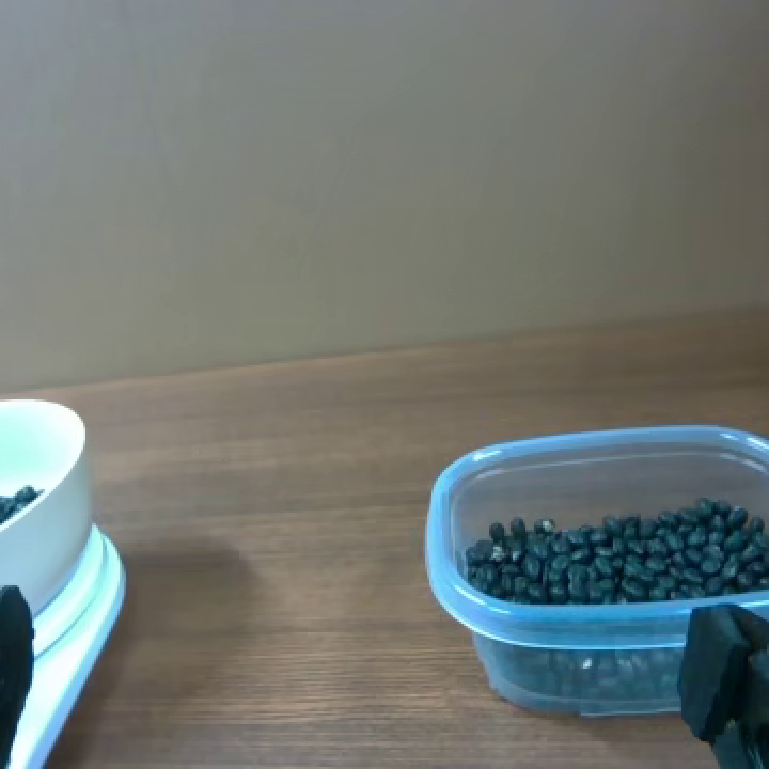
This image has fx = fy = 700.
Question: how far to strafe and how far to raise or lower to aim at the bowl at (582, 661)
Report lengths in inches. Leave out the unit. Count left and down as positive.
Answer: (-3.1, 5.1)

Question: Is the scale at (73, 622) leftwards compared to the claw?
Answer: Yes.

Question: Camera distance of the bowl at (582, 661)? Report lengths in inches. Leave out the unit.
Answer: 10.1

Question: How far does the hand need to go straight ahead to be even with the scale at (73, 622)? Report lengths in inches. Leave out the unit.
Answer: 7.3

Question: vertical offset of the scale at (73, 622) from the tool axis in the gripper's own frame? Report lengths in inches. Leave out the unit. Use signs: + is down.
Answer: 6.9

